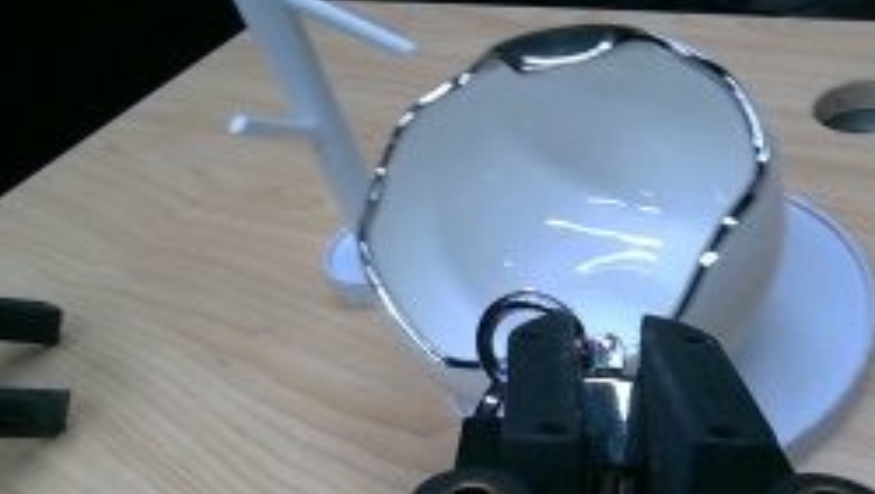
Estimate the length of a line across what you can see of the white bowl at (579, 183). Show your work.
Physical size ~ 12.9 cm
Edge pixels: (363, 248), (774, 161)
Size in the image = sqrt((774 - 363)**2 + (248 - 161)**2) = 420 px
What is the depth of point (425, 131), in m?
0.266
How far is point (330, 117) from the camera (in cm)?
31.7
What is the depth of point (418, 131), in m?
0.264
